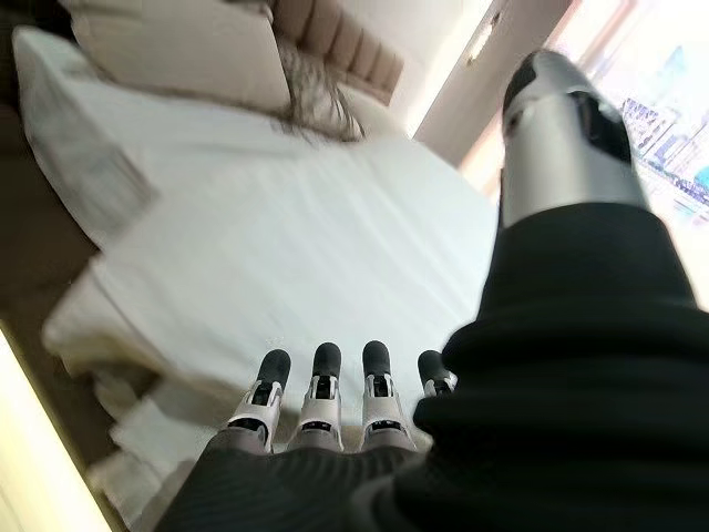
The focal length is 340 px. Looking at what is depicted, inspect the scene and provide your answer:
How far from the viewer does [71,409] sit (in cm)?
41.9

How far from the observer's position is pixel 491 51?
2.207 m

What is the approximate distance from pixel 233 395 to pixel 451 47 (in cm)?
251.5

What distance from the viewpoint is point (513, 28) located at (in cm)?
214.6

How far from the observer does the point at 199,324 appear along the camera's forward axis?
318 mm

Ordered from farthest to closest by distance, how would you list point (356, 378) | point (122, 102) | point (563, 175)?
point (122, 102) > point (356, 378) > point (563, 175)

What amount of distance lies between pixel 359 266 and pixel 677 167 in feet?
8.610

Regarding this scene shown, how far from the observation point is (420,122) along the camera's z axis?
97.89 inches

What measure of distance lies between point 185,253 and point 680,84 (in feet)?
9.362

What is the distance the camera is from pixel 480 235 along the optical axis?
0.674m

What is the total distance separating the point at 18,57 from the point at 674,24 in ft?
9.870

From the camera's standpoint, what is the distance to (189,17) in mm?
849

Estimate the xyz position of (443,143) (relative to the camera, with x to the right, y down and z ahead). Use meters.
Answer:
(0.720, -1.011, 2.664)

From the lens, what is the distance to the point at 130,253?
365 millimetres

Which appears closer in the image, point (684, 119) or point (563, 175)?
point (563, 175)

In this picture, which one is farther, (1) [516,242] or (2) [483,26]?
(2) [483,26]

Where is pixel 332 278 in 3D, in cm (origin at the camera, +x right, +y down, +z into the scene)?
(-2.2, 0.7, 40.7)

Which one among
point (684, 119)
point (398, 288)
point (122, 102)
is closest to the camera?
point (398, 288)

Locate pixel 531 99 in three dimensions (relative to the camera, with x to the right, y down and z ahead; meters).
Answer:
(0.038, -0.037, 0.073)

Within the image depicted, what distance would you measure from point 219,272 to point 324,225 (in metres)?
0.172

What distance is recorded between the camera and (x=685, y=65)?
196.2 cm

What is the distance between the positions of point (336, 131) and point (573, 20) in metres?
2.046
